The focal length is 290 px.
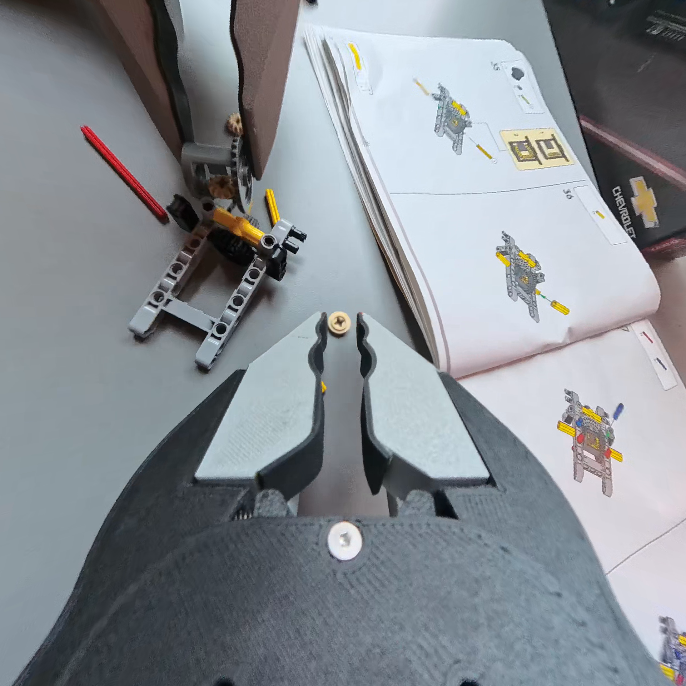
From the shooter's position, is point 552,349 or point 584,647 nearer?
point 584,647

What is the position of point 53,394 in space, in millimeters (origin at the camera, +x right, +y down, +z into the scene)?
(-127, 23, 126)

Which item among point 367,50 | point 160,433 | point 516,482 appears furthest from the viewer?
point 367,50

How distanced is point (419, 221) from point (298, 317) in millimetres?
98

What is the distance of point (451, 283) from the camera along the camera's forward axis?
0.560 ft

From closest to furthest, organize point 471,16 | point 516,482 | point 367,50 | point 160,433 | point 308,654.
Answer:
point 308,654, point 516,482, point 160,433, point 367,50, point 471,16

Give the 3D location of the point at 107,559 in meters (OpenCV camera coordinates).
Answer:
(-0.041, 0.038, 0.051)

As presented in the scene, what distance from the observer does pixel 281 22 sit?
9.8 centimetres

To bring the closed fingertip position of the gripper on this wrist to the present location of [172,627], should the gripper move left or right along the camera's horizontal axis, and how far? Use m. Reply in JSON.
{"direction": "left", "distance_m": 0.023}

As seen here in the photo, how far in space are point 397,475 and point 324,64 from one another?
0.880 feet

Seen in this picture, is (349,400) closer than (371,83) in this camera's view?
Yes

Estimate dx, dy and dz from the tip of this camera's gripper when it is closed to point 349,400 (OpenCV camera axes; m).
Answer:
(0.004, 0.045, 0.003)

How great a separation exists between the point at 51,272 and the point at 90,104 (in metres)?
0.101

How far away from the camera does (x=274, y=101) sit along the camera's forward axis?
0.368ft

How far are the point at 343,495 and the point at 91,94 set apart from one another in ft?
0.844

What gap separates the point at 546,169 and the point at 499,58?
0.117 m

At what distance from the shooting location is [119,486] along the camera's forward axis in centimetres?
12.4

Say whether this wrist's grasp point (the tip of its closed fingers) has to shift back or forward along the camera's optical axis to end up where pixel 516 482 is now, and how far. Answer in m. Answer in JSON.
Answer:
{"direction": "back", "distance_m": 0.090}

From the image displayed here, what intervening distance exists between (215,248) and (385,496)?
16.0cm

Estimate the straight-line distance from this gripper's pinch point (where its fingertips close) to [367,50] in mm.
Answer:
211

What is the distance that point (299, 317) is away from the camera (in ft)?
0.526

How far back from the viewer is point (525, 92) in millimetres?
250

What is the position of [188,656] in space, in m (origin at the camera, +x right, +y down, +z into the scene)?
(-0.020, 0.042, 0.038)

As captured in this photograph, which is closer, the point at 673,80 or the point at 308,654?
the point at 308,654

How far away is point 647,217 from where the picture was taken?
0.712 feet

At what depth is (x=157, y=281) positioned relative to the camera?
0.147 metres

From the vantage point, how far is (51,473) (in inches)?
4.70
